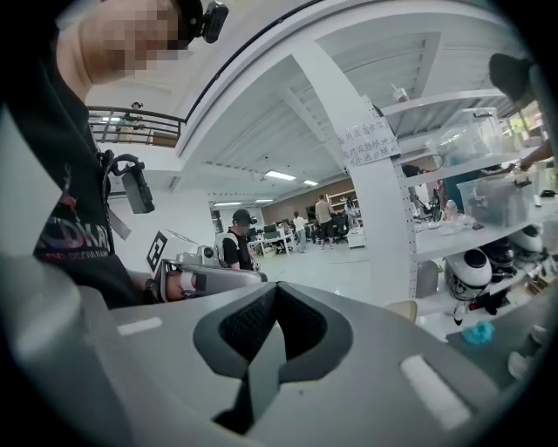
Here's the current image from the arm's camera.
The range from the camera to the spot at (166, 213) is 101 inches.
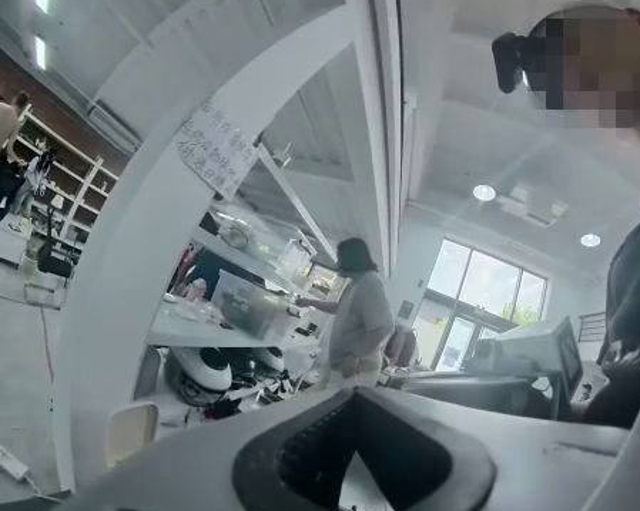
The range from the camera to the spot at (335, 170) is 101 inches.
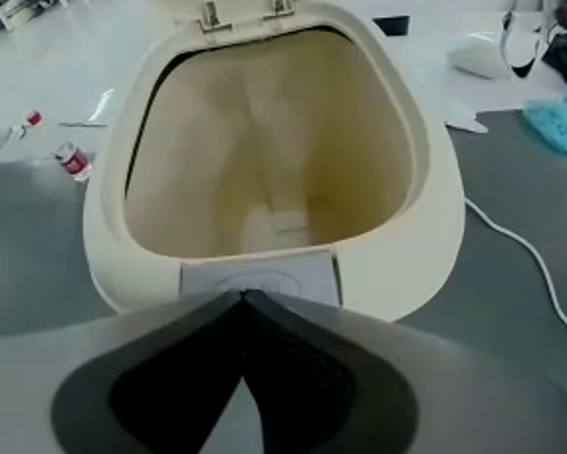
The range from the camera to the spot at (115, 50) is 68 inches.
